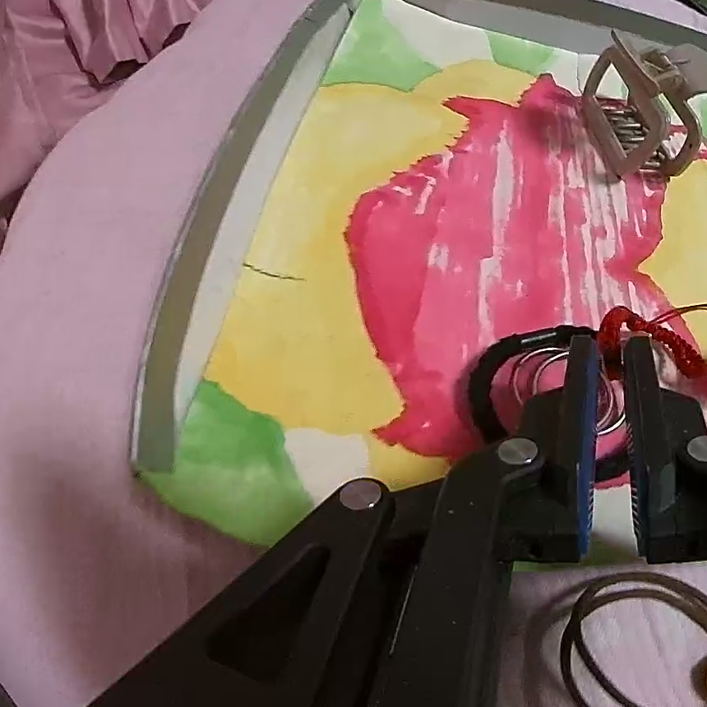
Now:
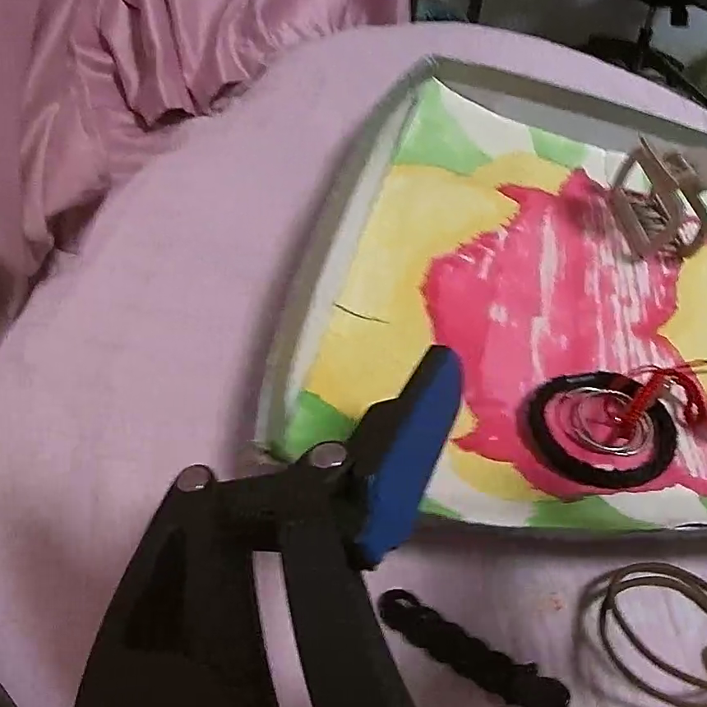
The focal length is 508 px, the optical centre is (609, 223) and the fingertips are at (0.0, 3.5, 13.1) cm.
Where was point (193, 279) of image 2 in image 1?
[102, 254]
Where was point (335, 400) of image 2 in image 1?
[236, 388]
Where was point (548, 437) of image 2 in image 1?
[493, 419]
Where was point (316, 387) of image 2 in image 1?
[215, 373]
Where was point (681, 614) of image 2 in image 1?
[666, 630]
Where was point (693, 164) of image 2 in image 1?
[678, 63]
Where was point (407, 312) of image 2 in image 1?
[326, 265]
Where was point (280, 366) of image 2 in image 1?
[160, 356]
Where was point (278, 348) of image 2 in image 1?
[156, 334]
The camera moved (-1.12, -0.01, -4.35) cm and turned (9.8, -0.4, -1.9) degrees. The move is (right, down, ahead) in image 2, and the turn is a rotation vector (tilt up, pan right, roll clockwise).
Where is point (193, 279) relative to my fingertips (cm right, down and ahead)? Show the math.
In image 1: (102, 254)
Lens distortion: too large to triangulate
Depth: about 15.0 cm
Right of the camera: about -16.5 cm
Down from the camera: about 2.2 cm
Offset = (right, down, depth) - fingertips = (-16.5, 2.2, 15.0) - (0.0, 3.5, 13.1) = (-16.5, -1.3, 1.9) cm
Between the fingers? no
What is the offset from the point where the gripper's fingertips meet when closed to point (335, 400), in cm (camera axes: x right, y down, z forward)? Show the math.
In image 1: (236, 388)
Lens distortion: too large to triangulate
Depth: about 13.7 cm
Right of the camera: about -8.7 cm
Down from the camera: about 5.6 cm
Offset = (right, down, depth) - fingertips = (-8.7, 5.6, 13.7) - (0.0, 3.5, 13.1) = (-8.7, 2.1, 0.6) cm
Between the fingers? no
